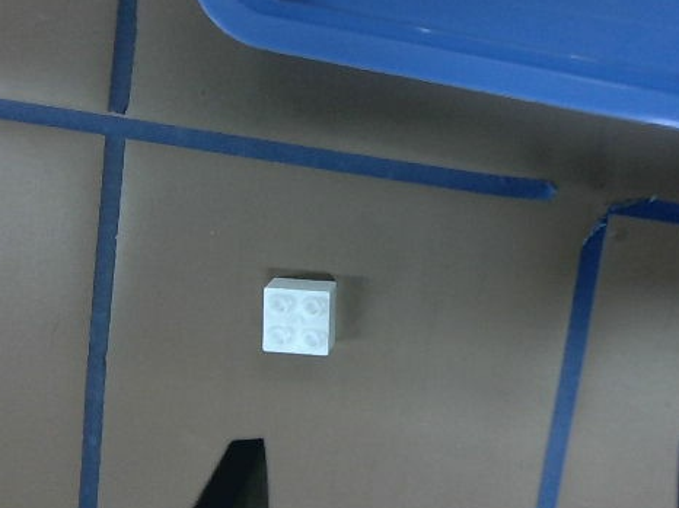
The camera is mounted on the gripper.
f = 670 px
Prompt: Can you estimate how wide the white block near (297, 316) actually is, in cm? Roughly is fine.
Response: About 4 centimeters.

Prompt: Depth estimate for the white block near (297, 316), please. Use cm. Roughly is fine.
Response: About 33 centimeters.

